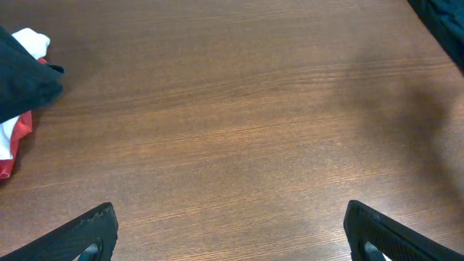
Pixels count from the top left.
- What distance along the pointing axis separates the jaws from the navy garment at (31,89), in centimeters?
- 24.1 centimeters
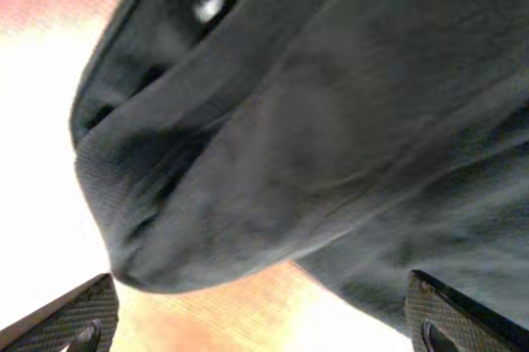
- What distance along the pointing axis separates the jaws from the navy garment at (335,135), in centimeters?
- 2.6 centimeters
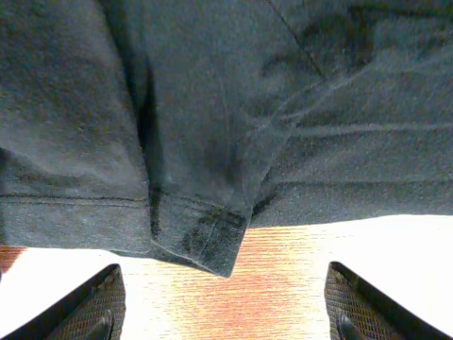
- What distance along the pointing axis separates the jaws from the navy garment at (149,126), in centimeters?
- 5.0 centimeters
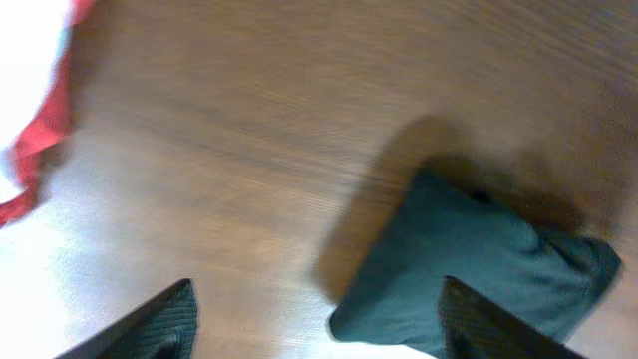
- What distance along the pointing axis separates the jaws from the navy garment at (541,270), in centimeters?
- 16.0 centimeters
